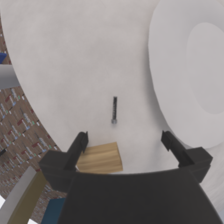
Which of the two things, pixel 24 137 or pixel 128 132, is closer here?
pixel 128 132

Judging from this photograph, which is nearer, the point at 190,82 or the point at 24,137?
the point at 190,82

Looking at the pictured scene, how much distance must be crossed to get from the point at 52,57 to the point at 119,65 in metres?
0.068

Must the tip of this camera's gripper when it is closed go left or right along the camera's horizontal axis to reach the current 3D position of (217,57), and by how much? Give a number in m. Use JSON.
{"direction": "right", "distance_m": 0.121}

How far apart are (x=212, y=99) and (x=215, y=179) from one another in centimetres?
24.0

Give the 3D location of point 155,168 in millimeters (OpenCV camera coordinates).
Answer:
(60, 78, 136)

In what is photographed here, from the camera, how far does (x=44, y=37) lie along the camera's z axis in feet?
0.288

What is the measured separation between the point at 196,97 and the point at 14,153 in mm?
1651

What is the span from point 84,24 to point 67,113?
93 millimetres

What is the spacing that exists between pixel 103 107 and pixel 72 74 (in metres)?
0.044

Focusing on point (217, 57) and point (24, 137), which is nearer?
point (217, 57)

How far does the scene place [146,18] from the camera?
0.277 ft

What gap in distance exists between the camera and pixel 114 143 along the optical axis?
117mm

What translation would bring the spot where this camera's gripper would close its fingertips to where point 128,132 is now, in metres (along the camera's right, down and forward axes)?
(0.004, -0.002, 0.010)

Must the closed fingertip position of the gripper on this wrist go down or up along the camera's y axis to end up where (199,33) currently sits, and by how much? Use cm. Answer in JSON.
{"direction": "up", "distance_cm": 11.6}

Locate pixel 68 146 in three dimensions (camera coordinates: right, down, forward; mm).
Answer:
(-51, 40, 123)

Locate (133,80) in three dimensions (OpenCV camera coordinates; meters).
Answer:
(0.020, -0.029, 0.104)

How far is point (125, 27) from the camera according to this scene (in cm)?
8.8

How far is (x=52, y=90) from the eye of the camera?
104 mm

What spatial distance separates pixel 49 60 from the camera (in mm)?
96

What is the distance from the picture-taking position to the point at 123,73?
0.101 meters

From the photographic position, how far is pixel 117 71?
0.101 metres

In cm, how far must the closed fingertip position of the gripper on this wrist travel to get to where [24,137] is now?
123.8

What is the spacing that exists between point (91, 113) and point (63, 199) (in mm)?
1725

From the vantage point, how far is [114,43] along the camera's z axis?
9.3 centimetres
